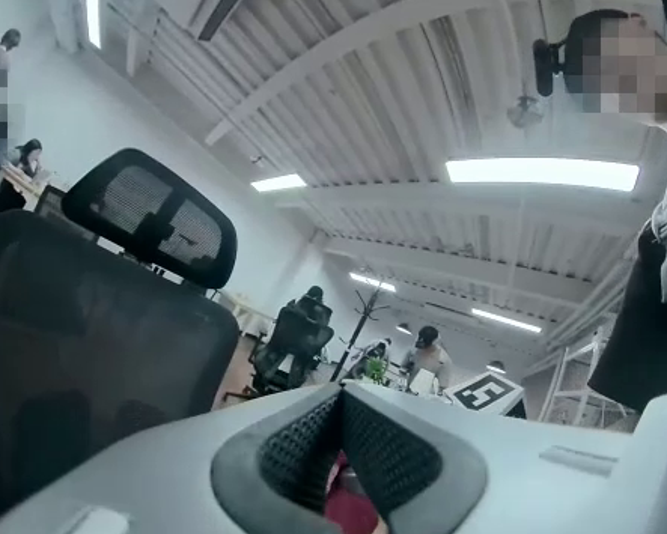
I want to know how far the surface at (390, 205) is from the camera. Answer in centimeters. 277.3 cm.
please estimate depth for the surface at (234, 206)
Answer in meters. 3.821 m.
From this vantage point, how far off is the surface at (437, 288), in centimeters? 471.4 cm.
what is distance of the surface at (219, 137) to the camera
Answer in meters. 2.976 m.
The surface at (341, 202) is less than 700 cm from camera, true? Yes.
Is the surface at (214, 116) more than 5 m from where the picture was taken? No.
